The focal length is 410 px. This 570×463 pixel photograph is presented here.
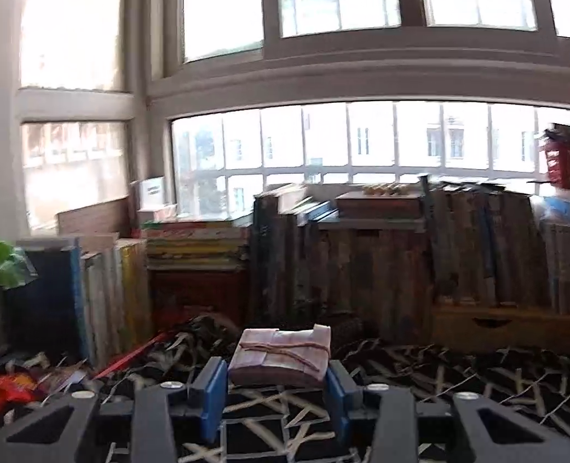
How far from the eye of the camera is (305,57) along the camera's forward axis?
880mm

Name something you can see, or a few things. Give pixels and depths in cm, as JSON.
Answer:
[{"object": "books", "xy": [103, 294], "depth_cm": 72.2}, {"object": "black-and-white patterned cloth", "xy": [524, 403], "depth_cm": 51.0}]

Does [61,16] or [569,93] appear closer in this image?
[569,93]

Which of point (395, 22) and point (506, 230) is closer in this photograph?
point (506, 230)

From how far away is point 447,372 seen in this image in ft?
2.054

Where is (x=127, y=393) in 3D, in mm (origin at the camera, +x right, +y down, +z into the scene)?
(-239, 241, 548)

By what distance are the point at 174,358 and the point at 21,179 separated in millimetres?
483

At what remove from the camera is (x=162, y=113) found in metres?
1.082

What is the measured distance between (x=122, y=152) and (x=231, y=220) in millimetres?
461

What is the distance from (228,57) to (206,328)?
2.273 feet

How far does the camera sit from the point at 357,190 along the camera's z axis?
0.907 meters

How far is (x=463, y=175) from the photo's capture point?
0.925 metres

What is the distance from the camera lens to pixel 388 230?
75.1 cm

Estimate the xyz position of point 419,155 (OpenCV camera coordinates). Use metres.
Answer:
(0.328, -0.192, 0.956)

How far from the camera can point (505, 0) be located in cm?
70.5

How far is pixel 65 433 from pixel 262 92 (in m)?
0.980

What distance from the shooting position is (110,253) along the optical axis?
2.448 feet

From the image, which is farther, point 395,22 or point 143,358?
point 395,22
